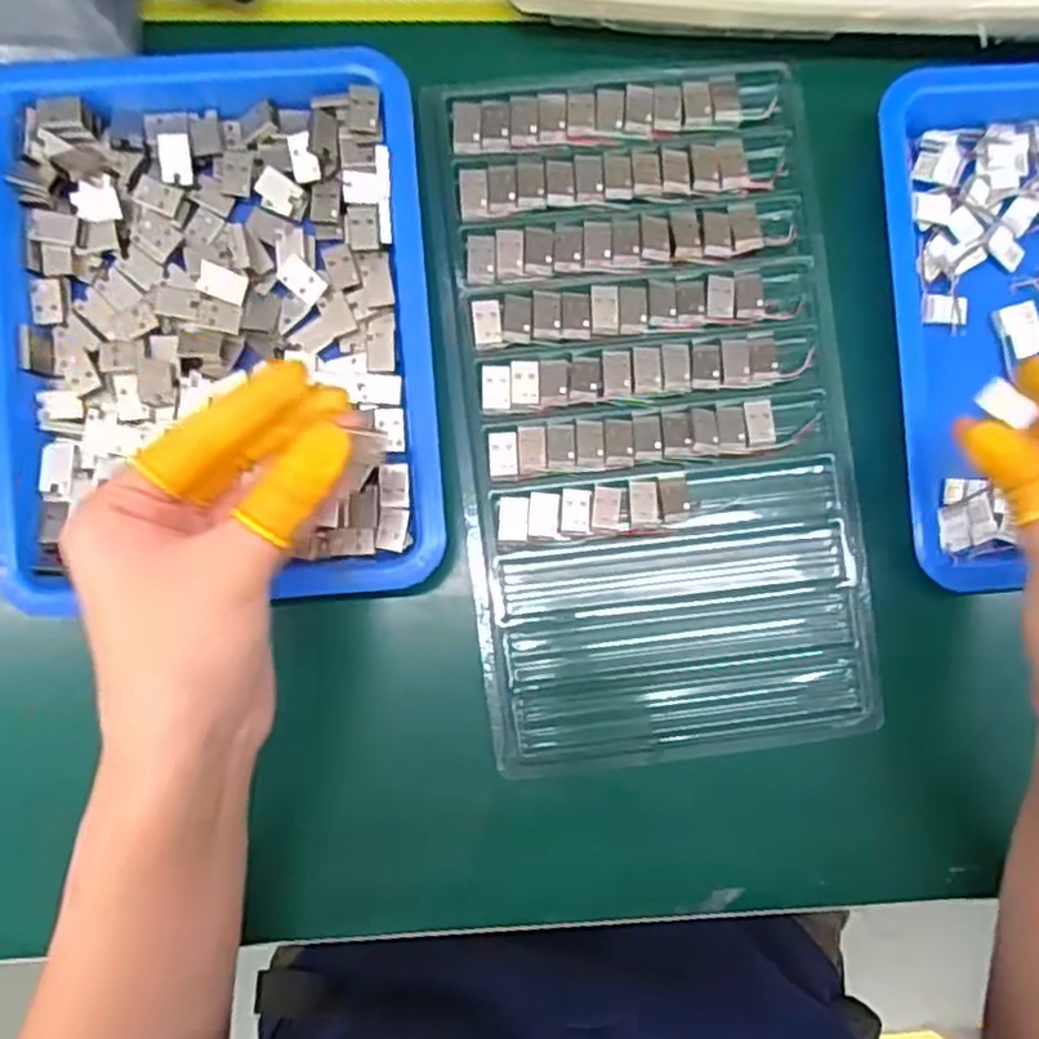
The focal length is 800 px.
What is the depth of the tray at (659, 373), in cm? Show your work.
Edge pixels: (605, 71), (691, 757)
Actual size ~ 29.7 cm
Size in pixels = sqrt((691 - 605)**2 + (757 - 71)**2) = 691 px
Distance = focal length * actual size / size in pixels = 800 * 29.7 / 691 = 34.4 cm
